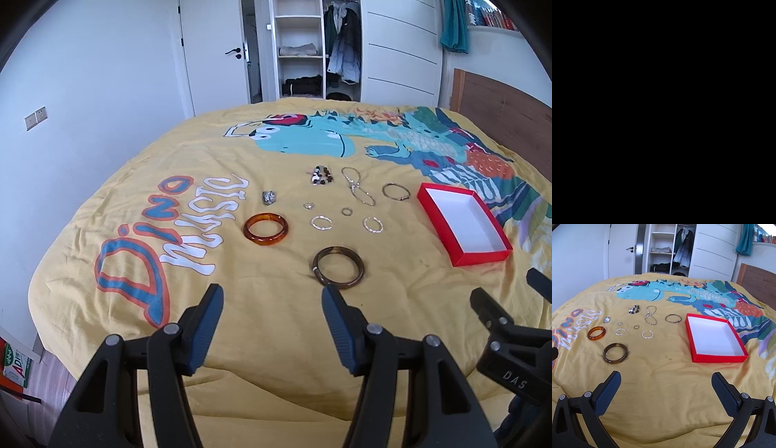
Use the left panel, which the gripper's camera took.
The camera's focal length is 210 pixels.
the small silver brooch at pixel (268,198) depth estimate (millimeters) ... 432
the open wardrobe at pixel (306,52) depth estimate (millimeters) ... 1202
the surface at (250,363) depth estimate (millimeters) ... 202
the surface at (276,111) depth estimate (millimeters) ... 962
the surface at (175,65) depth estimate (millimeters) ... 1606
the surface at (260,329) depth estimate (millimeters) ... 233
